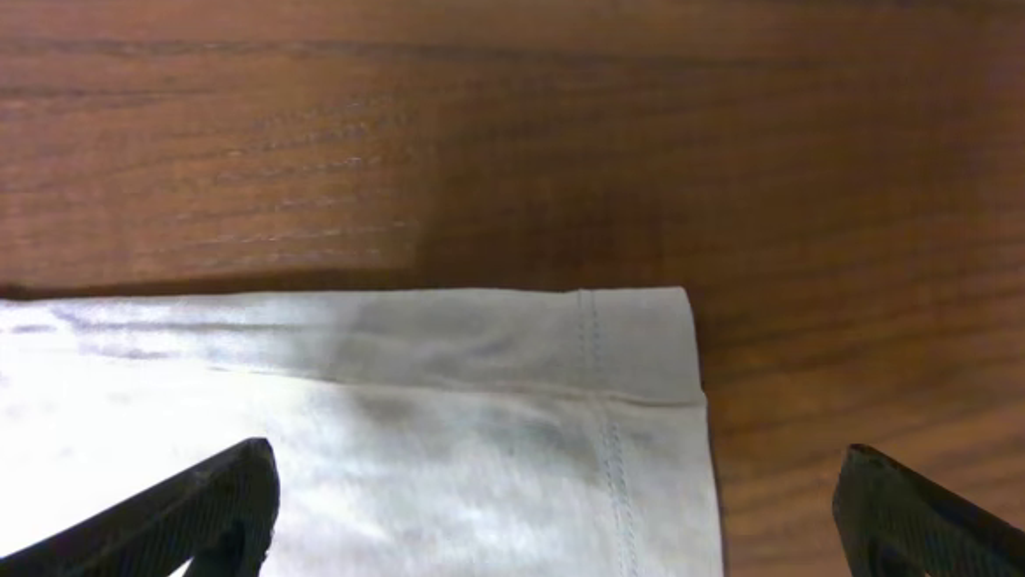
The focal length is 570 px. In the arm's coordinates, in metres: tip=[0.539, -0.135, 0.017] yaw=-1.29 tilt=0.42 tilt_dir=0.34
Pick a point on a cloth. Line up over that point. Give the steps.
Cloth: pixel (477, 416)
Where the gripper would land: (558, 443)
Error right in the image ≈ -0.017 m
Error up in the image ≈ 0.006 m
Image right, in the arm's axes = (cos(yaw), sin(yaw)) = (cos(-1.29), sin(-1.29)) = (0.277, -0.961)
Image up, in the arm's axes = (-sin(yaw), cos(yaw)) = (0.961, 0.277)
Move = error right × image right + error up × image up = -0.017 × (0.277, -0.961) + 0.006 × (0.961, 0.277) = (0.001, 0.018) m
Target = tip + move = (0.539, -0.135) + (0.001, 0.018) = (0.540, -0.117) m
Length of the move = √(0.001² + 0.018²) = 0.018 m
Lined up already (within 0.02 m)? 0.018 < 0.02, so yes
